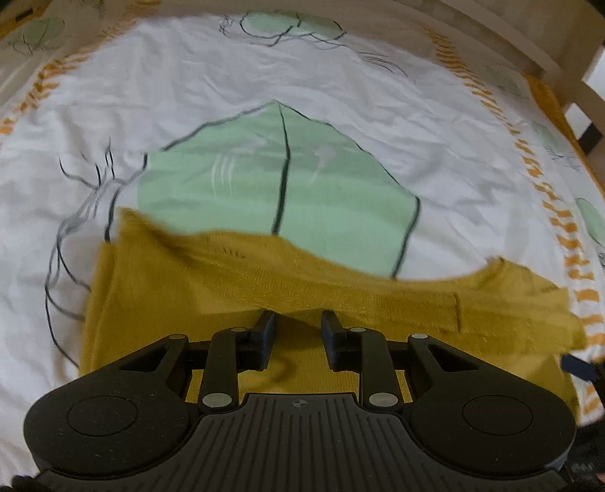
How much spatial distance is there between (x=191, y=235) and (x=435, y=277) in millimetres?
182

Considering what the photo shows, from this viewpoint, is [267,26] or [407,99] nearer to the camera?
[407,99]

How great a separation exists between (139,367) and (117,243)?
120mm

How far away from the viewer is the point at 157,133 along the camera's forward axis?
23.9 cm

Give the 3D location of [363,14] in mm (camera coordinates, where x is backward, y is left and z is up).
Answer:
(-550, -178, 654)

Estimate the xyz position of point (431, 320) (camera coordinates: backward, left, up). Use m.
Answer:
(-0.155, -0.081, -0.041)

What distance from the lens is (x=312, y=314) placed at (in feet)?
0.489

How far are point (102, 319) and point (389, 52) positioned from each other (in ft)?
2.097

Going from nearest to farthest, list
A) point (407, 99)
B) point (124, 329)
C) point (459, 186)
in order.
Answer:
point (124, 329) < point (459, 186) < point (407, 99)

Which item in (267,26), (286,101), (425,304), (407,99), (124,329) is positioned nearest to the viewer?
(124,329)

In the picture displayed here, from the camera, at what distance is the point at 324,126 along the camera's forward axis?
0.275 m

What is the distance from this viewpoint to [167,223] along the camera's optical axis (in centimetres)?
19.1

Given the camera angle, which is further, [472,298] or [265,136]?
[265,136]

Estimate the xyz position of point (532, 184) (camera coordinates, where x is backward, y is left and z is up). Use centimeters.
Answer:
(-30.6, -35.3, 10.4)

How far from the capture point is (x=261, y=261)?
0.169m

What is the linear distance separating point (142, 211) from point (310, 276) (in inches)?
5.43

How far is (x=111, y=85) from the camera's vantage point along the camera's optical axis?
27.0 centimetres

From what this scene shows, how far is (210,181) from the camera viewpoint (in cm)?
21.0

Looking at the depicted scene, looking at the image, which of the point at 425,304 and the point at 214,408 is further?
the point at 425,304

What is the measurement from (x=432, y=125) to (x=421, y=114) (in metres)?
0.023

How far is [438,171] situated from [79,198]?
1.126 ft

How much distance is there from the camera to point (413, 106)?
32.7 cm

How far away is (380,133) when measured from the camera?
28.1cm
